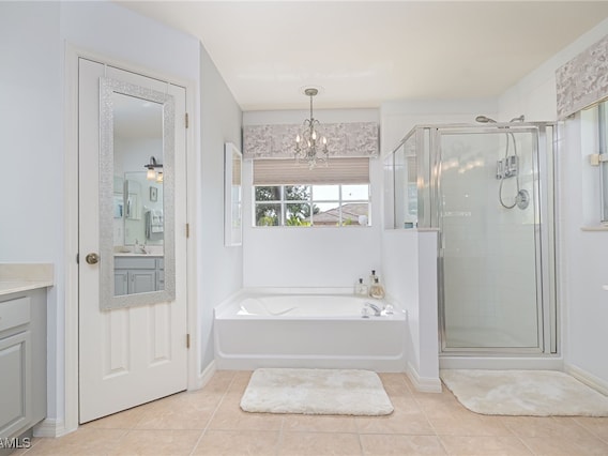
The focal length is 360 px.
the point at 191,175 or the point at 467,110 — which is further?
the point at 467,110

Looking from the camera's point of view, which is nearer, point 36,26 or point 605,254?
point 36,26

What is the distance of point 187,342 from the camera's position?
8.01ft

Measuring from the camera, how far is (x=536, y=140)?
288cm

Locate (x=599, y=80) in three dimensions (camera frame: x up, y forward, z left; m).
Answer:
(0.94, 2.31, -1.88)

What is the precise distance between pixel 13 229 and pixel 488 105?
13.5 feet

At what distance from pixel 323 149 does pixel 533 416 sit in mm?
2486

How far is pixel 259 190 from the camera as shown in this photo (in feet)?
13.7

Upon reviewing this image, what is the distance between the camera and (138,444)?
6.02ft

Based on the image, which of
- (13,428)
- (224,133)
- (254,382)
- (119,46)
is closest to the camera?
(13,428)

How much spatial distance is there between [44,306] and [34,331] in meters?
0.13

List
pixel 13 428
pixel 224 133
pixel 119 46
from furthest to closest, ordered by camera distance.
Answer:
pixel 224 133, pixel 119 46, pixel 13 428

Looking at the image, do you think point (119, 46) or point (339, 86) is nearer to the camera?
point (119, 46)

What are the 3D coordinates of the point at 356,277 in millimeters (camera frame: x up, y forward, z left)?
(-556, 4011, -591)

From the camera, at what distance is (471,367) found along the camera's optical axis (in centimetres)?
282

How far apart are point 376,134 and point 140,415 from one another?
3.30 m

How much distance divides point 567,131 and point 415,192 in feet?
3.84

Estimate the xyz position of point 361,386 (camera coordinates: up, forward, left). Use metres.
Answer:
(-1.10, 2.50, -0.40)

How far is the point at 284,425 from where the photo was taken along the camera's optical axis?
2.04m

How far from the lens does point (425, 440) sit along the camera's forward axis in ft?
6.20

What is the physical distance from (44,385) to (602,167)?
3.71 m

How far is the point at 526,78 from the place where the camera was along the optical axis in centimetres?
321

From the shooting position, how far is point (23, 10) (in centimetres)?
192
